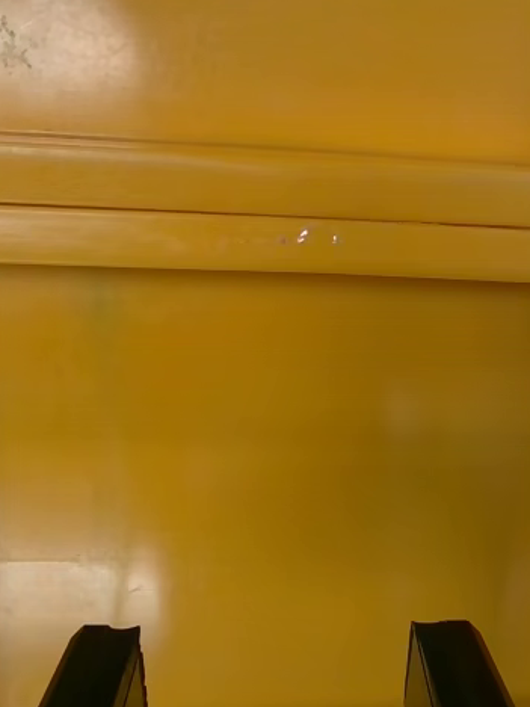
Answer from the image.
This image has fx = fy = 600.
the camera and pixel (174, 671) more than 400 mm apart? no
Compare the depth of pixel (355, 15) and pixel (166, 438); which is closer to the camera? pixel (355, 15)
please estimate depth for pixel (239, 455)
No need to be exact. 250 mm
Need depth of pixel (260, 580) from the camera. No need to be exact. 269 mm
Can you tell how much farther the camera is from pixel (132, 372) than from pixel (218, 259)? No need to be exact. 73 mm
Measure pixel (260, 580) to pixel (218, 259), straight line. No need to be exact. 167 mm
